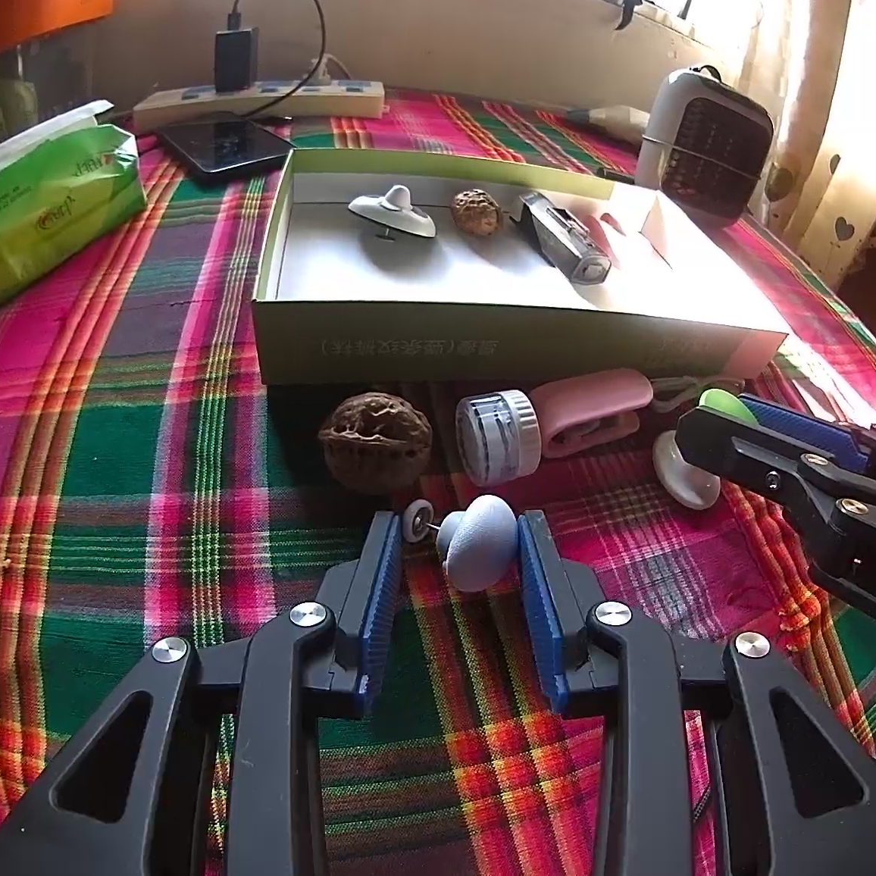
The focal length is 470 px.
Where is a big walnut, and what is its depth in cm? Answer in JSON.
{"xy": [376, 441], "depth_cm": 12.2}
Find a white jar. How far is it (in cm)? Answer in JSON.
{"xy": [499, 436], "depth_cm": 13.1}
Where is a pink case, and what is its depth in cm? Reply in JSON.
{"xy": [599, 407], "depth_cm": 14.9}
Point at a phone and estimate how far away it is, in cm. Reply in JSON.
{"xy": [224, 145], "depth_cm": 27.3}
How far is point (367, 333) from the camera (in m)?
0.144
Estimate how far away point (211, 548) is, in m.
0.115
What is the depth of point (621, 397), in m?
0.153
